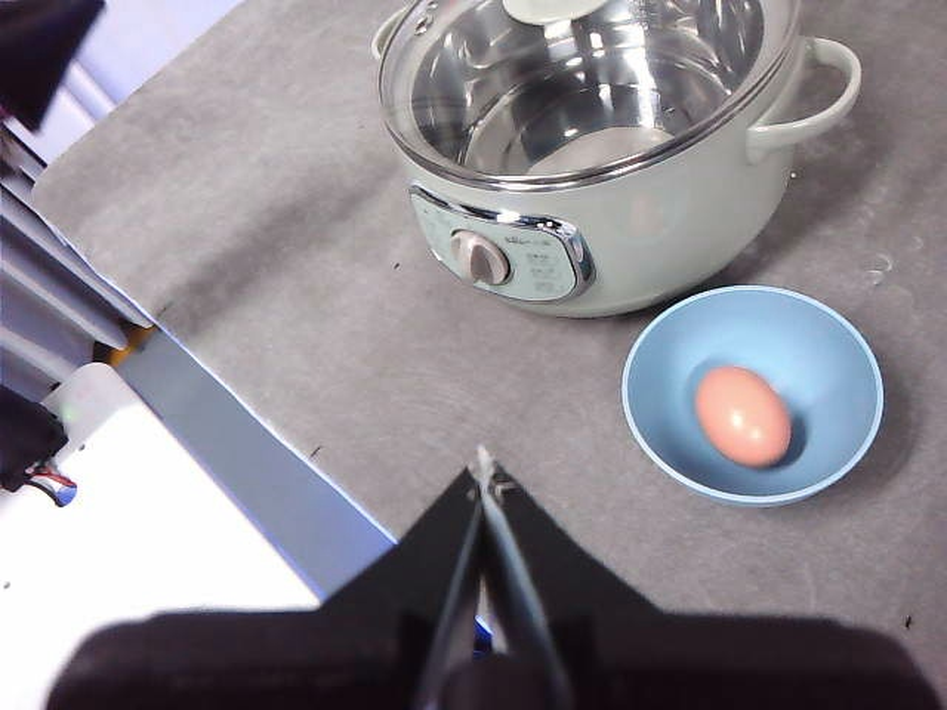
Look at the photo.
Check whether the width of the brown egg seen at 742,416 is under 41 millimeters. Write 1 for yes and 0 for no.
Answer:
0
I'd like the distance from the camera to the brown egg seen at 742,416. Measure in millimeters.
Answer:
The depth is 344 millimeters.
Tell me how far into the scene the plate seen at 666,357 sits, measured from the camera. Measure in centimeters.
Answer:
Looks like 37.3 centimeters.
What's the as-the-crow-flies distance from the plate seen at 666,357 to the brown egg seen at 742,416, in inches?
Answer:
2.0 inches or so.
